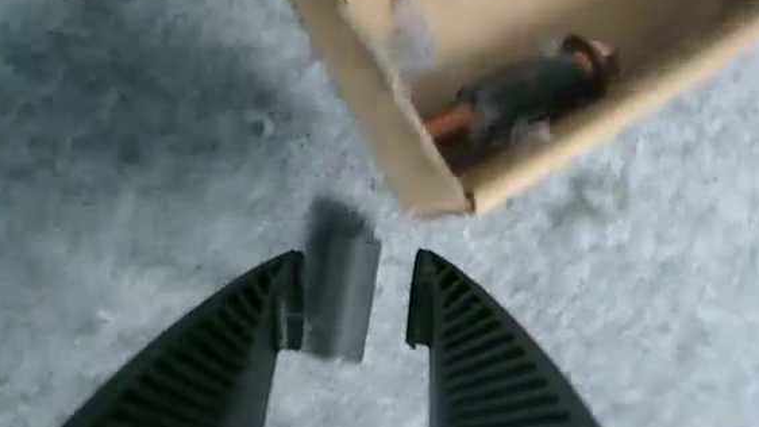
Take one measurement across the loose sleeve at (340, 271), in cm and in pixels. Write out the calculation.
Actual size ≈ 4.4 cm
Edges: (331, 358), (348, 205)
Size in pixels = √((348 - 331)² + (358 - 205)²) = 154 px
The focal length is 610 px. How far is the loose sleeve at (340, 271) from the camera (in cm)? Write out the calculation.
Depth = focal length × actual size / size in pixels = 610 × 4.4 / 154 = 17.4 cm
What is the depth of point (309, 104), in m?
0.187
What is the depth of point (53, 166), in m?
0.168
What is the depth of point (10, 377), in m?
0.159
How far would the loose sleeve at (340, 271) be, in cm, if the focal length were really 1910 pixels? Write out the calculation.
Depth = focal length × actual size / size in pixels = 1910 × 4.4 / 154 = 54.6 cm
